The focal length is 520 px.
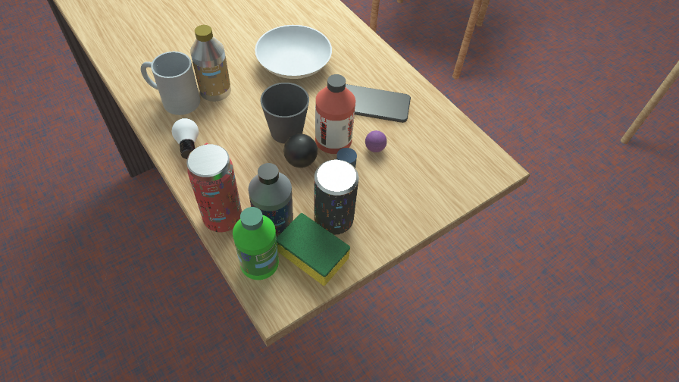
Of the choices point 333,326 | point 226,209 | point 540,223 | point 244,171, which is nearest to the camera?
point 226,209

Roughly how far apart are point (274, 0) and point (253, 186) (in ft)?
2.024

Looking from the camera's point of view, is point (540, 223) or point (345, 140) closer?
point (345, 140)

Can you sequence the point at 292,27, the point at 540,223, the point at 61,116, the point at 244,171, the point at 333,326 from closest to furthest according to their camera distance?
the point at 244,171 < the point at 292,27 < the point at 333,326 < the point at 540,223 < the point at 61,116

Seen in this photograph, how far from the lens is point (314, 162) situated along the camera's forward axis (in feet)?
3.090

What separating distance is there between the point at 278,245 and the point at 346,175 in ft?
0.511

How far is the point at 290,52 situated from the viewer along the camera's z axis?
1103 mm

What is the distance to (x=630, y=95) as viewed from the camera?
2146 mm

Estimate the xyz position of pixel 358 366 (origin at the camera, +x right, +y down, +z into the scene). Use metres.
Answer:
(0.052, 0.490, 1.463)

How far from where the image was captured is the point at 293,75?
1.015m

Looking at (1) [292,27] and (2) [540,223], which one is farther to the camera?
(2) [540,223]

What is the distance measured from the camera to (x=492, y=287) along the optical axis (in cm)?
162.0

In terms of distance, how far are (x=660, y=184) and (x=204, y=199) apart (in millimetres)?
1753

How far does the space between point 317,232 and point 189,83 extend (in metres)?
0.378

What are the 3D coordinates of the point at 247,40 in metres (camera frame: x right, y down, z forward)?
(-0.198, -0.324, 1.125)

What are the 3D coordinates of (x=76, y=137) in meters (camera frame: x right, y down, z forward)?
(-0.952, -0.193, 1.890)

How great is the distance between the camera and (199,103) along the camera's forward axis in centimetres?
101.3

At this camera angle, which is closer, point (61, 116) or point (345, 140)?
point (345, 140)

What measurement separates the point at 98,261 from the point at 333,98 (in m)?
1.111

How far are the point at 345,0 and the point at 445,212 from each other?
1800 mm

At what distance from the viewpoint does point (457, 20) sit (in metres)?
2.378

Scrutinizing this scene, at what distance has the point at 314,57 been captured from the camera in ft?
3.596

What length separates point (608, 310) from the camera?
1.593m
